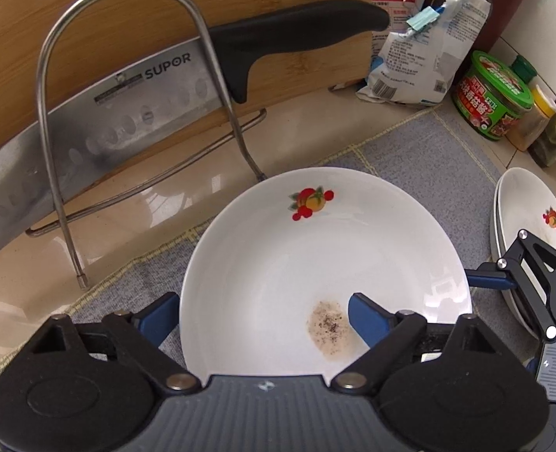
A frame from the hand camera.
Camera-to-bamboo board at (113, 30) range in centimeters? A rough figure will do. Format: JSON

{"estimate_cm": 9}

What distance separates the spot at (189, 121) from the camera in centimeters? A rough figure will do. Format: JSON

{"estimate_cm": 14}

Which is nearer to us in this shot, the spot at (71, 23) or the dimpled steel knife at (113, 121)? Format: JSON

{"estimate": "spot at (71, 23)"}

Given the spot at (310, 362) and the spot at (341, 160), return the one farther from the camera. Format: JSON

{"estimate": "spot at (341, 160)"}

Straight-line distance, the bamboo board at (113, 30) to the spot at (71, 23) in centimeters? A rough figure will do. Format: JSON

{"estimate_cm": 2}

